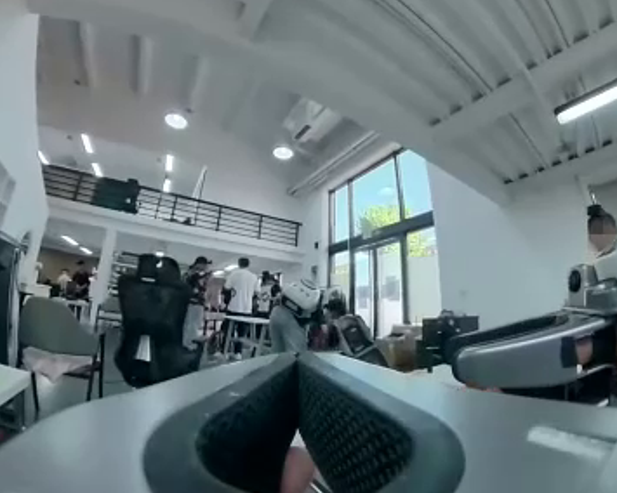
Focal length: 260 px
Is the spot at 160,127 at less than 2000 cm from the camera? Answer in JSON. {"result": true}
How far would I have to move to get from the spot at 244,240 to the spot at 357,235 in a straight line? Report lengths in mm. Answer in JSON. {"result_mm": 2994}
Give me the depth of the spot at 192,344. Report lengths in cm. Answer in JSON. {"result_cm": 168.8}
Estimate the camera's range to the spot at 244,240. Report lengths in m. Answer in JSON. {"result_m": 6.954}
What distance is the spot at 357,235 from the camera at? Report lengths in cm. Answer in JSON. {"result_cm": 631.8}
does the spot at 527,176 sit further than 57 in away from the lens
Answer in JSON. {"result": true}
